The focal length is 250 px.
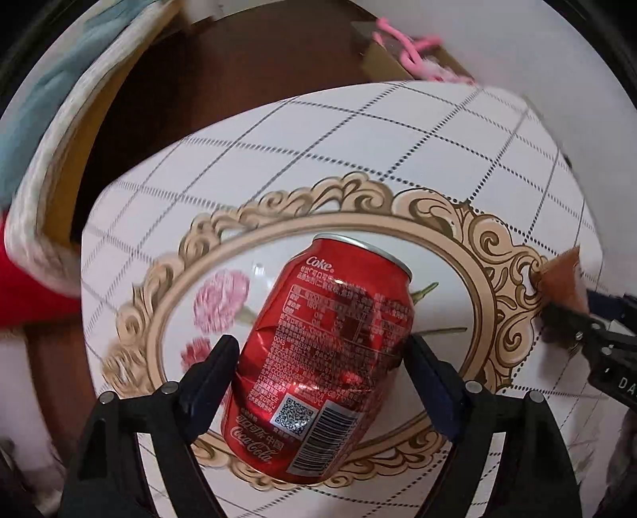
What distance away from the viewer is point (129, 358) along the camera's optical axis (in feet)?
0.479

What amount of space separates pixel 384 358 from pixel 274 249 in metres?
0.095

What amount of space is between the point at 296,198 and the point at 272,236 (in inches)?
1.16

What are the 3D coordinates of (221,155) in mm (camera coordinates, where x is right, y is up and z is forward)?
(-79, 91, 169)

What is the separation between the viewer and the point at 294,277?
0.303 feet

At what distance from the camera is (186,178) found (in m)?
0.168

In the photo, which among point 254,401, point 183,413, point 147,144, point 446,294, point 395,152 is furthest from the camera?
point 147,144

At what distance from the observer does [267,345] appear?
0.087m

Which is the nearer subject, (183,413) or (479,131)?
(183,413)

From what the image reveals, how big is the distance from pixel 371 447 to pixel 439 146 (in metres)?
0.215

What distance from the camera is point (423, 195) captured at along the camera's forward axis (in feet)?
0.485

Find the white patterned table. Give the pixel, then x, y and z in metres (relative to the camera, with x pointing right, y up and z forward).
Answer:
[398,139], at (0.058, 0.097, 0.158)

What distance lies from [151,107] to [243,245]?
1289 mm

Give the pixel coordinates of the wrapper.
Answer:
(561, 279)

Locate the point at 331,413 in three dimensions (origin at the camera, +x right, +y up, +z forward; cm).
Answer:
(0.4, -5.0, 7.6)

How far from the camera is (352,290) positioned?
0.088 m

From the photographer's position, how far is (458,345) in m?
0.129

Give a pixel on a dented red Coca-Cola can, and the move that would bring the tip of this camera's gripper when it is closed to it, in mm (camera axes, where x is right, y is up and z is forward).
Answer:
(322, 354), offset (1, 5, -48)

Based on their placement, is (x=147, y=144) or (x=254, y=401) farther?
(x=147, y=144)

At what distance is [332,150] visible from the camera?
6.29 inches
